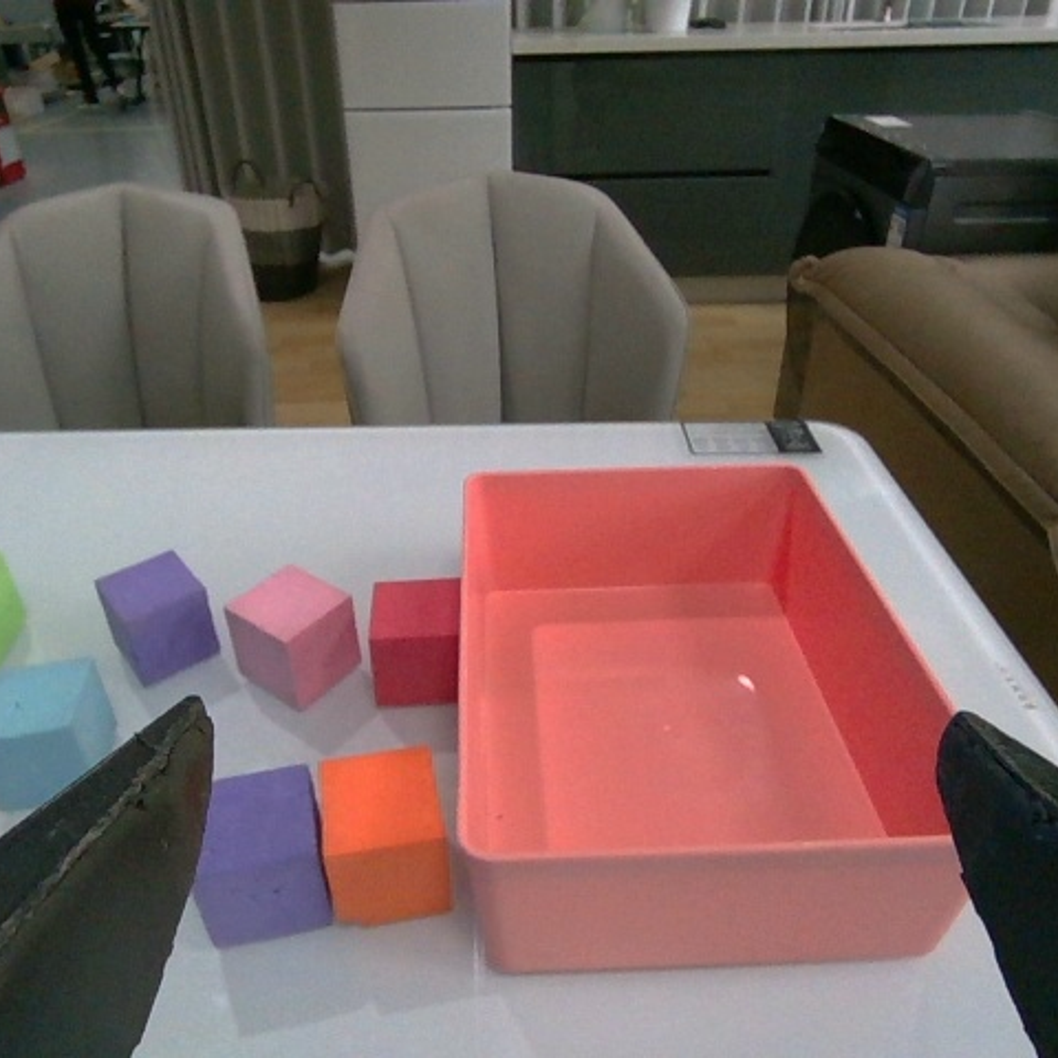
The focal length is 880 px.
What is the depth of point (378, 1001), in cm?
42.1
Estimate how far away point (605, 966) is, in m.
0.426
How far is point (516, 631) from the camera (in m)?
0.647
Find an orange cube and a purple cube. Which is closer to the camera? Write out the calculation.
Orange cube: pixel (382, 816), depth ≈ 43.6 cm
Purple cube: pixel (153, 600), depth ≈ 59.2 cm
Depths: 43.6 < 59.2
Closer to the camera: orange cube
